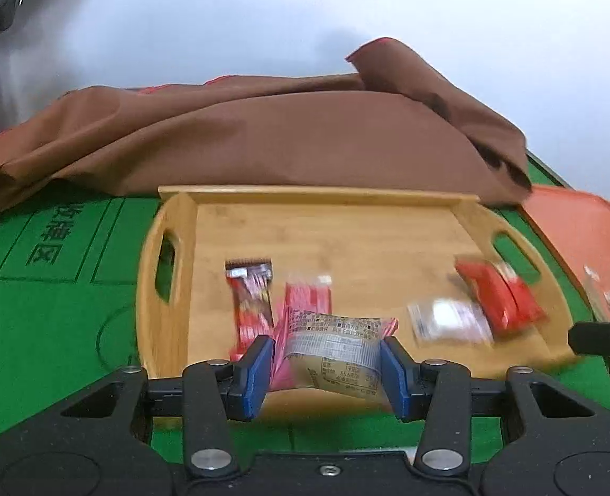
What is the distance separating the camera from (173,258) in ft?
1.141

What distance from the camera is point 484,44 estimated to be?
85.5 centimetres

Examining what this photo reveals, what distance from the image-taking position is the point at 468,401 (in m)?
0.078

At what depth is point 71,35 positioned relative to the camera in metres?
0.724

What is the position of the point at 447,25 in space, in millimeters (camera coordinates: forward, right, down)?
(823, 345, -554)

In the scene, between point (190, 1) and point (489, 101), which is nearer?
point (190, 1)

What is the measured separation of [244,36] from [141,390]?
2.918 ft

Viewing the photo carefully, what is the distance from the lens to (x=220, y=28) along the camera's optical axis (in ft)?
2.579

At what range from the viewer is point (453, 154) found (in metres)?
0.515

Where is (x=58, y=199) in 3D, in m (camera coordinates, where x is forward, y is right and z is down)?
(0.399, -0.293, -0.056)

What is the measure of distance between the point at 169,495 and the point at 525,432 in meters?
0.064

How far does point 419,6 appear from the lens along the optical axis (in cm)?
79.0

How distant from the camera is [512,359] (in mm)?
281

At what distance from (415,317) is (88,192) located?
385 mm

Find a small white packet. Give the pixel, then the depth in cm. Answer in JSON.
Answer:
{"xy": [447, 320], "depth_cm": 28.4}

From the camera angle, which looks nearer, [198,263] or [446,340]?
[446,340]

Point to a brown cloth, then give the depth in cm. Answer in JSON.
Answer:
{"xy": [252, 142], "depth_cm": 42.5}

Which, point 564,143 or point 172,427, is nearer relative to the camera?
point 172,427

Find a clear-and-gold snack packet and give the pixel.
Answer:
[334, 354]

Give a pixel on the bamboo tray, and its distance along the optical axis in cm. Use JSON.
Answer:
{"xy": [331, 194], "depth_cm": 42.4}

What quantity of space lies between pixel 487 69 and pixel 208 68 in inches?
28.37
